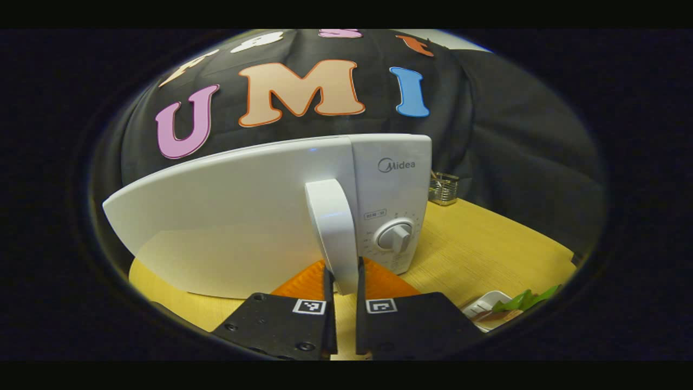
depth to the control dial at (395, 236) (millimeters): 150
depth to the white microwave at (233, 216) (millimeters): 102
depth to the point at (392, 174) (millimeters): 124
depth to the point at (270, 104) (millimeters): 378
